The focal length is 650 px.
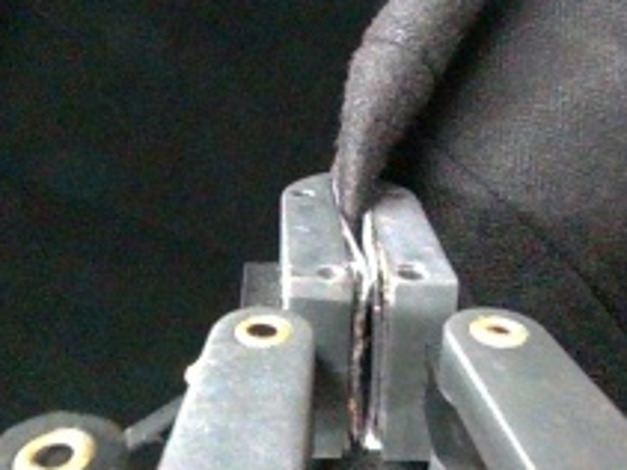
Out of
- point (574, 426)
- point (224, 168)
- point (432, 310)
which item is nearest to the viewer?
point (574, 426)

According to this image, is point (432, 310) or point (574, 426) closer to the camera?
point (574, 426)

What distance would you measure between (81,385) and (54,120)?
553 mm

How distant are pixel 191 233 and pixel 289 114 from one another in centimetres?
33.8

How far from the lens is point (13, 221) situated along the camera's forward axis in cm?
119.9

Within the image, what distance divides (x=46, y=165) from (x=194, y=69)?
347 millimetres

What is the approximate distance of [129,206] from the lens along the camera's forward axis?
4.268 feet

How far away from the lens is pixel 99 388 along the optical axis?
1.373m

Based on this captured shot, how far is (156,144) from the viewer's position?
1294 millimetres

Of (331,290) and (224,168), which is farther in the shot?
(224,168)

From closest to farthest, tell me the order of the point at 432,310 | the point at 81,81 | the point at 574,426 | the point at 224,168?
1. the point at 574,426
2. the point at 432,310
3. the point at 81,81
4. the point at 224,168

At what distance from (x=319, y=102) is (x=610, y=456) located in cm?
142.6

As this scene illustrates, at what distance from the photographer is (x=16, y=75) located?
1.131m

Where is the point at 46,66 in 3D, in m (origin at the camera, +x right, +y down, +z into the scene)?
(-0.494, -0.310, 1.153)

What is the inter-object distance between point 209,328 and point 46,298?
1.189 ft

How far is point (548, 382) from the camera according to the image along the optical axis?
0.067 metres

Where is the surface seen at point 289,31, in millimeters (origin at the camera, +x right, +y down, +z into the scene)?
(-52, -441, 1370)

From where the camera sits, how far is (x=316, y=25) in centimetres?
139.5

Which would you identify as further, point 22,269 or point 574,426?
point 22,269

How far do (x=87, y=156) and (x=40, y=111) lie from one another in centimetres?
12.2

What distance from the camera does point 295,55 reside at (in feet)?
4.557

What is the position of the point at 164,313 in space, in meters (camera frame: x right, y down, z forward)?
(-0.322, 0.169, 1.403)

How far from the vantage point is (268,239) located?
4.839 ft
